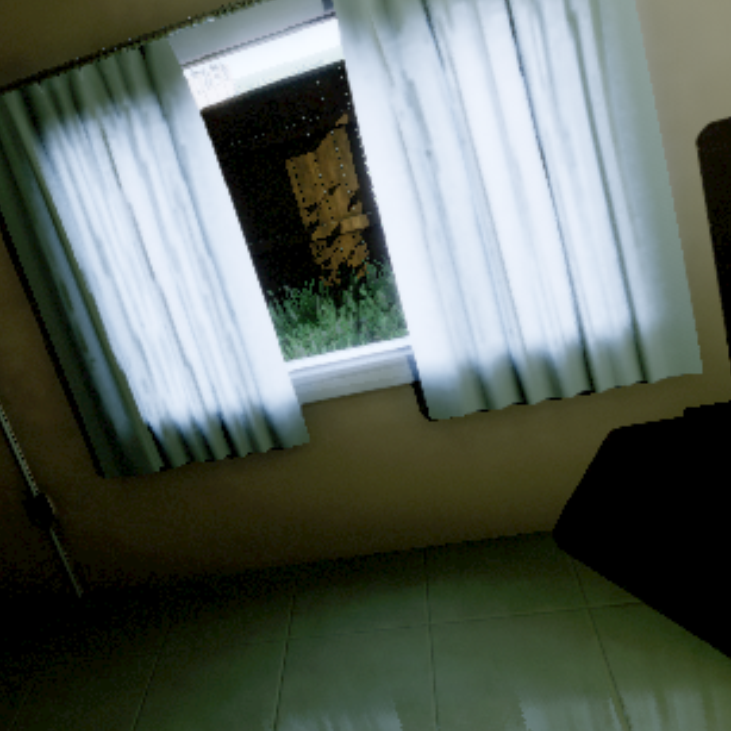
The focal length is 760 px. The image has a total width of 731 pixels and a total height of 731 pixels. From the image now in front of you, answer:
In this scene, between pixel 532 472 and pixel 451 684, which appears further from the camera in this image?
pixel 532 472

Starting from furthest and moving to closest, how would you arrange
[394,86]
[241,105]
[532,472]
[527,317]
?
1. [241,105]
2. [532,472]
3. [527,317]
4. [394,86]

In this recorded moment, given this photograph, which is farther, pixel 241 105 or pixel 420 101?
pixel 241 105

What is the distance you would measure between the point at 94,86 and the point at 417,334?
138cm

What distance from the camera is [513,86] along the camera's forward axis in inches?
92.4

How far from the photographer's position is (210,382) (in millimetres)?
2784

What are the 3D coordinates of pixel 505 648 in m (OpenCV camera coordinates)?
(0.40, 0.86, 2.64)

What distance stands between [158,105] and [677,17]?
5.16ft

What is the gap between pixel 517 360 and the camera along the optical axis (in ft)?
8.92

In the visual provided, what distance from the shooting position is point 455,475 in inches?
118

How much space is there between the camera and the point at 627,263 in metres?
2.57

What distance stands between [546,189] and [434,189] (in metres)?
0.34

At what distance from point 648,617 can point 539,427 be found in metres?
0.65

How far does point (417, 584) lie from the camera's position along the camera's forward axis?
2.98 metres

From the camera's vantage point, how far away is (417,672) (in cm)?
262

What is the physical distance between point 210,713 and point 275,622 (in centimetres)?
41

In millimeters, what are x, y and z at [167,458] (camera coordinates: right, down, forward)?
(-780, 354, 2940)

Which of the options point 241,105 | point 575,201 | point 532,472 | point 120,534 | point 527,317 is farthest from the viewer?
point 241,105

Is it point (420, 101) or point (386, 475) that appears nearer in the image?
point (420, 101)

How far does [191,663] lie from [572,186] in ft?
6.88

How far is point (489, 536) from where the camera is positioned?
3119 mm

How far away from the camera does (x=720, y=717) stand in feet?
7.63

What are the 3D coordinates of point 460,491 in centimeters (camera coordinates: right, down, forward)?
(32, 45, 303)
